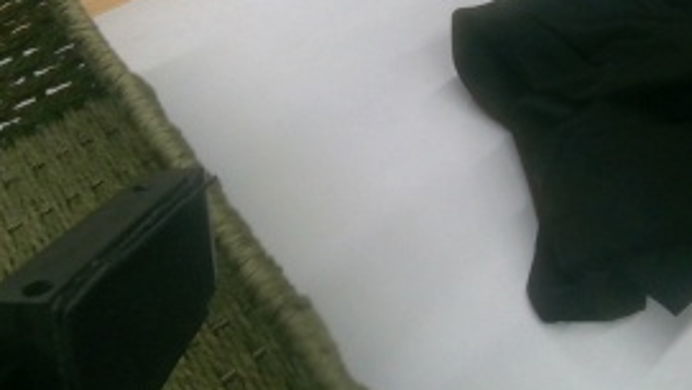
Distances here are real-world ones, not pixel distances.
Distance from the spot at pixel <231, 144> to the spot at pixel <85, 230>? 0.229 meters
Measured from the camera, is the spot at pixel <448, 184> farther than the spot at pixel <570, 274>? Yes
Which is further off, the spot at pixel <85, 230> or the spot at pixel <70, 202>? The spot at pixel <70, 202>
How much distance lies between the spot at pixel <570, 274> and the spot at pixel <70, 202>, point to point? 0.233 meters
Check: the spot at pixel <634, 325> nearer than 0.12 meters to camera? No
